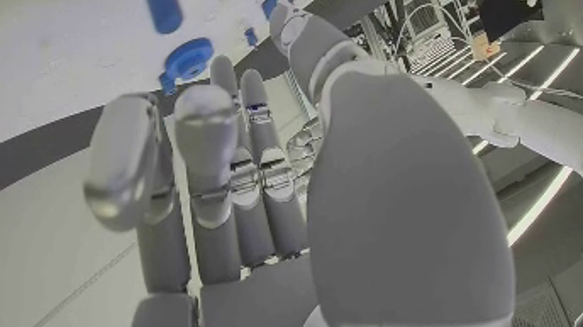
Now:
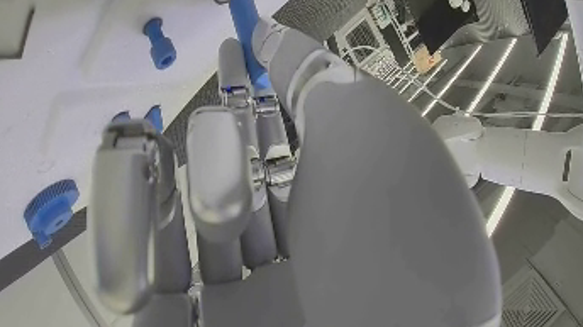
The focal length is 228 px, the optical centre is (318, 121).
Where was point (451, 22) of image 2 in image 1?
[515, 14]
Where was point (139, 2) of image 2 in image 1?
out of view
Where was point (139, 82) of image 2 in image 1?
out of view
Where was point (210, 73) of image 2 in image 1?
out of view
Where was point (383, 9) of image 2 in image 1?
out of view
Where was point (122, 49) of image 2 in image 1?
out of view
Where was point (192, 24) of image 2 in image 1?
out of view
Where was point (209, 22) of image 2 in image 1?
out of view
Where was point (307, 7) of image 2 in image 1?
out of view
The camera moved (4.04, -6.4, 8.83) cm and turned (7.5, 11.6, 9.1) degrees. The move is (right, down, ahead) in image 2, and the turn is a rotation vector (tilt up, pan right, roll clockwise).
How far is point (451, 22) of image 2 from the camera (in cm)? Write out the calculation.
Same point in image 1: (515, 14)
Lens distortion: too large to triangulate
Estimated depth ≈ 275.8 cm
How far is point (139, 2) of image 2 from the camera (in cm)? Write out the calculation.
Same point in image 1: out of view, so can't triangulate
Estimated depth ≈ 8.5 cm
